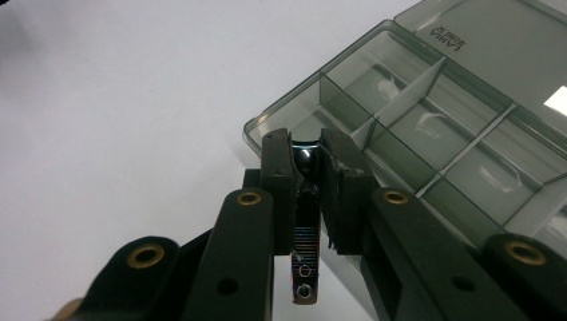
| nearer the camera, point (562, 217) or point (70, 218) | Point (562, 217) |
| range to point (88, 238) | 0.206 m |
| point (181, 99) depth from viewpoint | 0.244 m |
